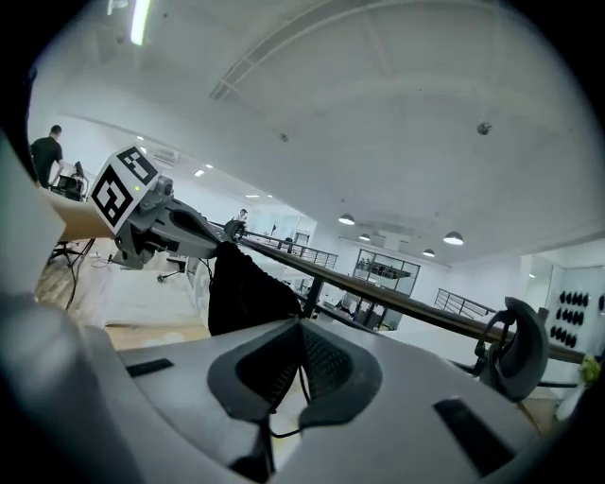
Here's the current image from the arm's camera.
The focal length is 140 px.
Q1. the spot at pixel x=300, y=119 vs the spot at pixel x=264, y=160, which is further away
A1. It's the spot at pixel x=264, y=160.

Q2. How far is the spot at pixel x=280, y=166 to the spot at pixel x=300, y=119? Give it in meters.
A2. That's roughly 1.25 m.

Q3. The spot at pixel x=379, y=152 further away than the spot at pixel x=300, y=175?
A3. no

Q4. What is the depth value of the spot at pixel x=224, y=146? Give it in meters.
A4. Looks like 2.30 m.

Q5. Quick sanity check: the spot at pixel x=280, y=166 more than 8 m out from the camera?
A5. no

Q6. Work out how far the spot at pixel x=224, y=146 is from the spot at pixel x=300, y=175. Give it in meters.
A6. Around 1.93 m.

Q7. Determine whether the spot at pixel x=319, y=153 is positioned at a distance of less than 4.8 m from the camera.
A7. yes

Q8. Distance of the spot at pixel x=264, y=160 relative to the spot at pixel x=379, y=152? Give it in meters.
A8. Straight line: 2.53 m.

